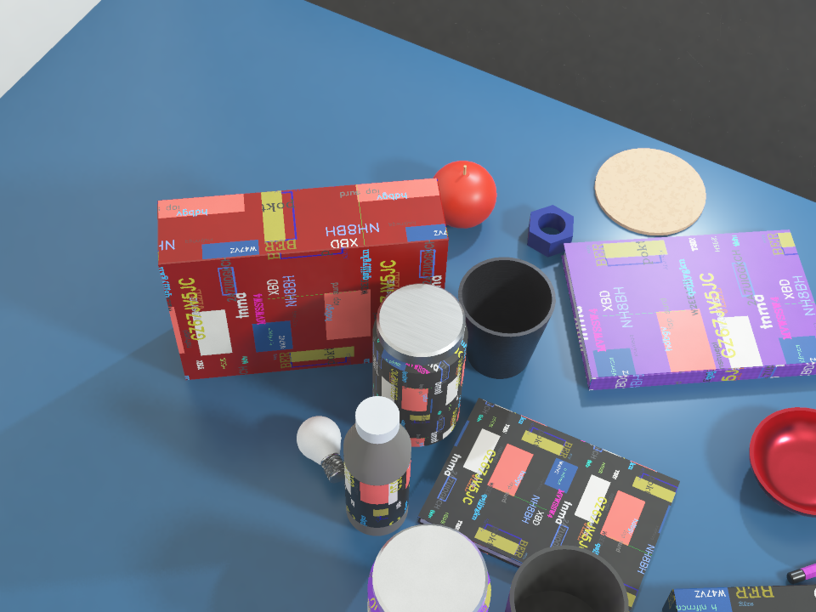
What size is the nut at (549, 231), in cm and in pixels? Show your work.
Actual size: about 4.8 cm
Endpoints: (548, 256), (552, 205)
Apparent size = sqrt((552 - 548)^2 + (256 - 205)^2) = 51 px
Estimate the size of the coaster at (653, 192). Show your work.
Actual size: about 10.2 cm
Endpoints: (597, 174), (702, 209)
Apparent size = sqrt((702 - 597)^2 + (209 - 174)^2) = 111 px
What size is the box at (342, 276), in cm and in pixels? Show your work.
Actual size: about 21.0 cm
Endpoints: (164, 290), (446, 268)
Apparent size = sqrt((446 - 164)^2 + (290 - 268)^2) = 283 px
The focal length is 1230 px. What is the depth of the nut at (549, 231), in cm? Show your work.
Depth = focal length * actual size / apparent size = 1230 * 4.8 / 51 = 115.8 cm
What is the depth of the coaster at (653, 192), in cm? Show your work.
Depth = focal length * actual size / apparent size = 1230 * 10.2 / 111 = 113.0 cm
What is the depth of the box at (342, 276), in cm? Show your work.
Depth = focal length * actual size / apparent size = 1230 * 21.0 / 283 = 91.3 cm
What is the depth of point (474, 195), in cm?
106.7
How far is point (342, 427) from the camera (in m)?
0.989
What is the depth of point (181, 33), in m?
1.245
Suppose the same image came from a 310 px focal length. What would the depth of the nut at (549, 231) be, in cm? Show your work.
Depth = focal length * actual size / apparent size = 310 * 4.8 / 51 = 29.2 cm
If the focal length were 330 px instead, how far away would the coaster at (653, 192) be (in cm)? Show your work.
Depth = focal length * actual size / apparent size = 330 * 10.2 / 111 = 30.3 cm
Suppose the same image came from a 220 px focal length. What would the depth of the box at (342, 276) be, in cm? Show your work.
Depth = focal length * actual size / apparent size = 220 * 21.0 / 283 = 16.3 cm
